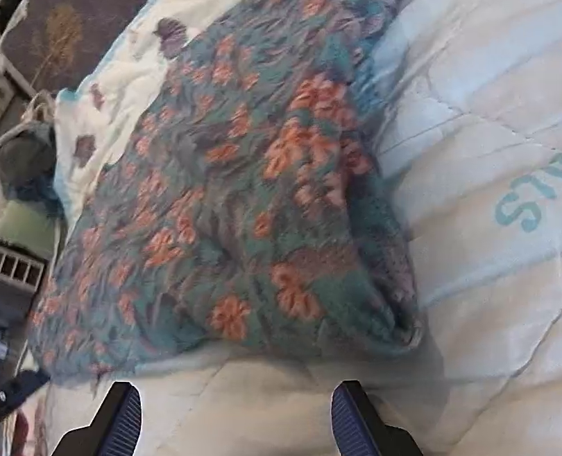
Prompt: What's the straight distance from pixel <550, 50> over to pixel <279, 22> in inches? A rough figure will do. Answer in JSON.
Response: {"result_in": 7}

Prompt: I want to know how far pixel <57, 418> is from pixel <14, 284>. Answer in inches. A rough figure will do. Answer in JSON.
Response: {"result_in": 166}

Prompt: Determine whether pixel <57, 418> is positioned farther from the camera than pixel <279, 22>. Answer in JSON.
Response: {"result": true}

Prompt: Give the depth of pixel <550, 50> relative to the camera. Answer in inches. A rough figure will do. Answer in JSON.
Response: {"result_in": 4}

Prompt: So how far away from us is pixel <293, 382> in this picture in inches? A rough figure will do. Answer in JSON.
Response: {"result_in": 5}

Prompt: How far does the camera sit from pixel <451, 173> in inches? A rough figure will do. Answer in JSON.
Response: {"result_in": 5}

